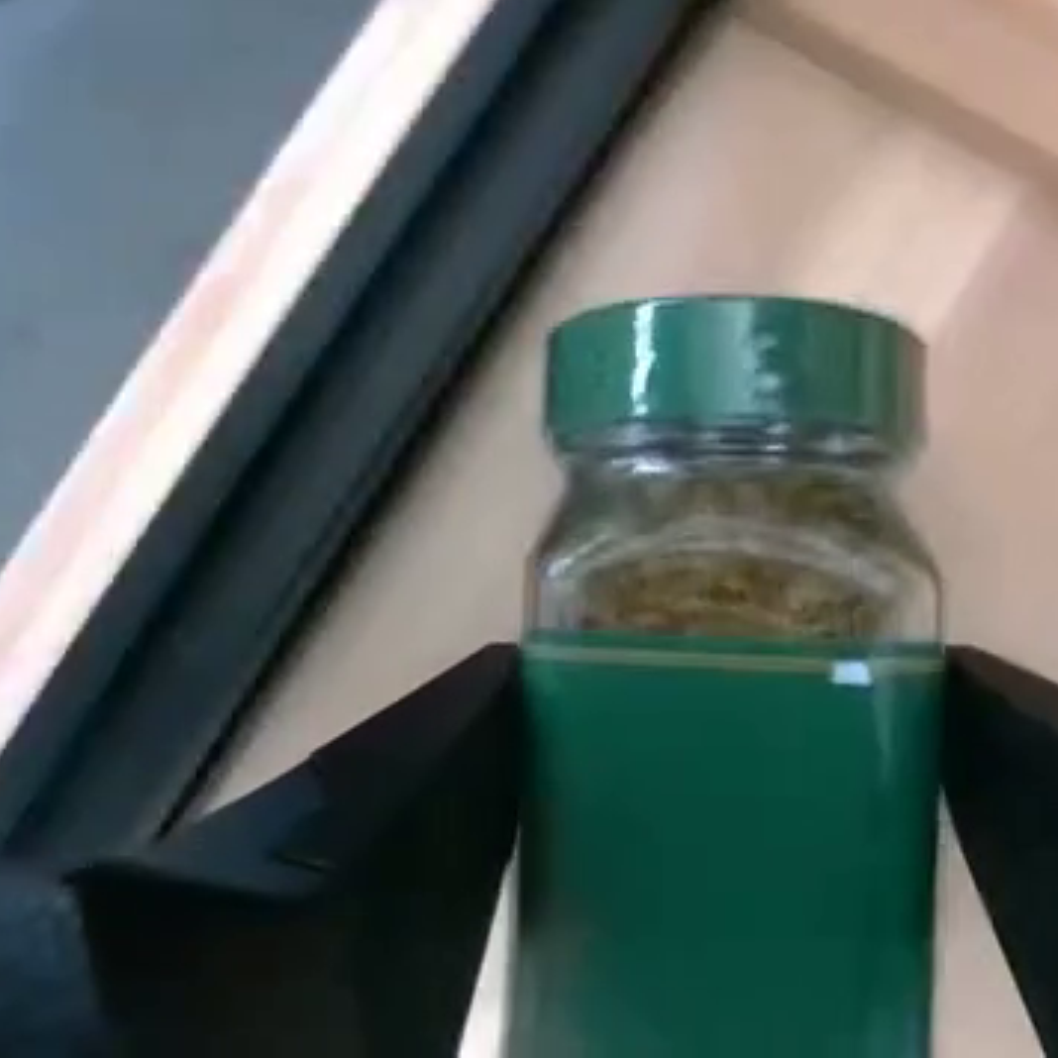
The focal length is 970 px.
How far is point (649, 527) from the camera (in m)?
0.089
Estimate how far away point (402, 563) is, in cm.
13.7
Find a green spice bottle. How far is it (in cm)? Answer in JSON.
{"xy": [735, 601], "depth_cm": 8.6}
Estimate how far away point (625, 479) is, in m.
0.092
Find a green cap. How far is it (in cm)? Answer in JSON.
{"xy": [702, 361], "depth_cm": 8.9}
